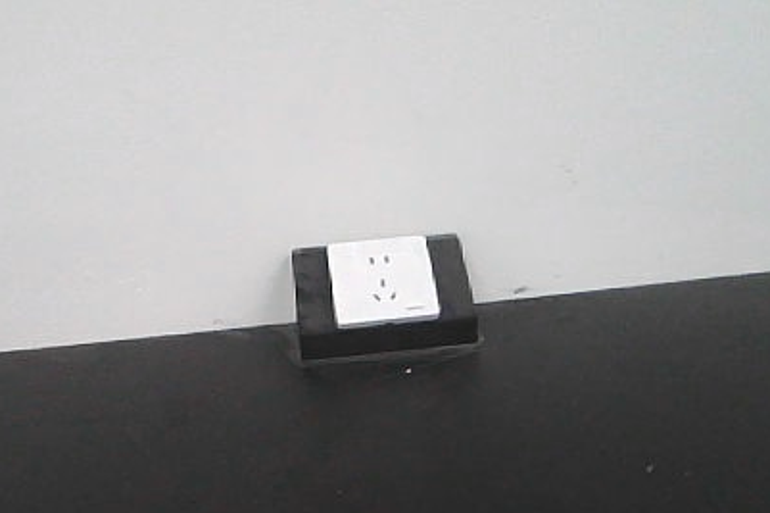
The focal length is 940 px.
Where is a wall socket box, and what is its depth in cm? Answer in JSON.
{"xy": [386, 296], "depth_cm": 77.1}
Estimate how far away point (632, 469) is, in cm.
58.7
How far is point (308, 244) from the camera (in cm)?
82.0
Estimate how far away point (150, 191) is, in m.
0.788
